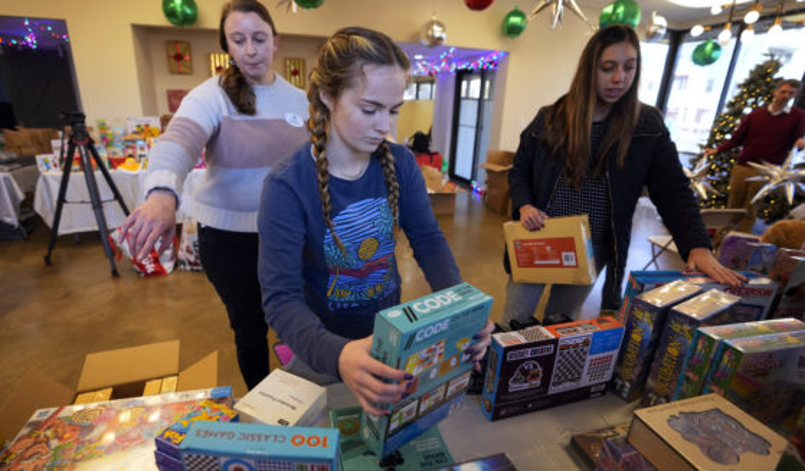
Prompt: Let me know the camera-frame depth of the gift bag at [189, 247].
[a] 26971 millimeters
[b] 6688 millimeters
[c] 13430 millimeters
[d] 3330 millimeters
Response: [d]

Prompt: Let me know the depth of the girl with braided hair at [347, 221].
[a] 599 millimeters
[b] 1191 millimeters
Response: [b]

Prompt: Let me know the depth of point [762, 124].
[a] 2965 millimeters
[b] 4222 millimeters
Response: [b]

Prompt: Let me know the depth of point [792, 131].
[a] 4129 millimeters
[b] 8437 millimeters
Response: [a]

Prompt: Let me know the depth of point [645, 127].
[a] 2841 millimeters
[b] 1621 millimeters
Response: [b]

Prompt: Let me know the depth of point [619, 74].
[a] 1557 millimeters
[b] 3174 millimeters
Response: [a]

